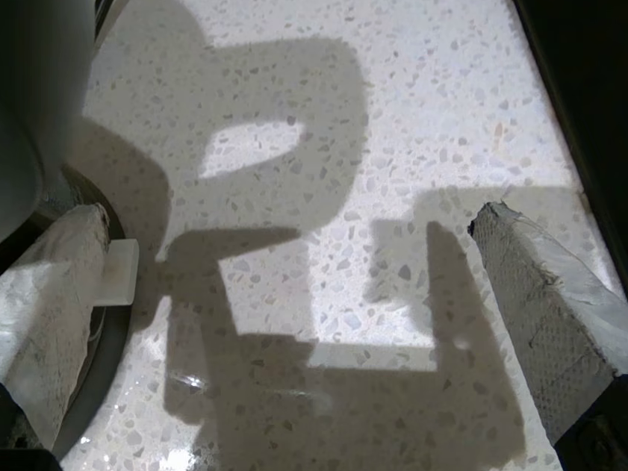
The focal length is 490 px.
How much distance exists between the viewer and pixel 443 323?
0.476ft

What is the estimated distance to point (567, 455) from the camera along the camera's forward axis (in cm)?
8.7

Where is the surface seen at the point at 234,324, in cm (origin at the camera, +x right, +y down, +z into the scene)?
(-2.5, 2.8, 15.2)

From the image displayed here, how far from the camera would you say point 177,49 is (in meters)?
0.20

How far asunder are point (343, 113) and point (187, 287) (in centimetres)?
8.2

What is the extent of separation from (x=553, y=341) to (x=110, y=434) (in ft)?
0.40

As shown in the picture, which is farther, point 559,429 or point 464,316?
point 464,316

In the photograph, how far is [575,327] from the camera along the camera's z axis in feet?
0.28

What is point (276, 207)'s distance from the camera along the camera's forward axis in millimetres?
165

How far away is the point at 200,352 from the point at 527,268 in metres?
0.10

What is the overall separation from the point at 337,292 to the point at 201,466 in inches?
2.55

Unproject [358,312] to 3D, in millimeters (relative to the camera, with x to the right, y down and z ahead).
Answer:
(13, 23, 148)

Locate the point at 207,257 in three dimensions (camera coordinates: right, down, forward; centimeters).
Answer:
(-3.6, 0.8, 16.2)

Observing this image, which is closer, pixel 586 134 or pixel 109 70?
pixel 586 134

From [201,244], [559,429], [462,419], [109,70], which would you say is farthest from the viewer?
[109,70]

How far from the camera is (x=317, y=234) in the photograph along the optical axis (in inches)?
6.28

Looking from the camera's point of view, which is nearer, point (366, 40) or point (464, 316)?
point (464, 316)

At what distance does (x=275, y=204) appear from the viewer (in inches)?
6.51

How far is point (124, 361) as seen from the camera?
0.15 meters

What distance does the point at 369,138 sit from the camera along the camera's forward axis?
170mm

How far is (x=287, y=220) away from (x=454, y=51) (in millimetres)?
84

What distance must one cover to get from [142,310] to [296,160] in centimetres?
7.3

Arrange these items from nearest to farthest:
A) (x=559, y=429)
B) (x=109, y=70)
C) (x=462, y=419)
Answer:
(x=559, y=429)
(x=462, y=419)
(x=109, y=70)
